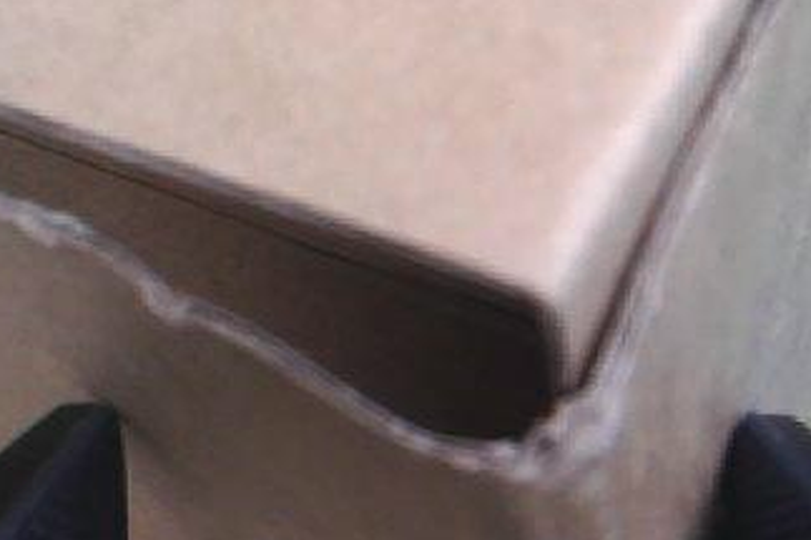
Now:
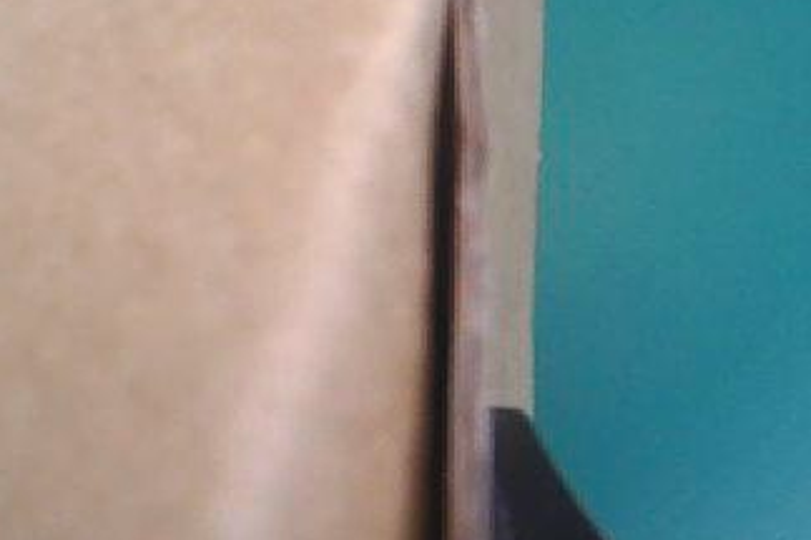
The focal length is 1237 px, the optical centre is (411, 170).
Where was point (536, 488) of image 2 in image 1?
on the gripper
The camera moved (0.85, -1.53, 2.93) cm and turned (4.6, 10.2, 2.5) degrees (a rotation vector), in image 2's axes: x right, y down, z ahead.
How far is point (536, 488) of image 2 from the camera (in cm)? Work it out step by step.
Match in image 1: it moves with the camera, so can't triangulate
Depth ~ 10.1 cm
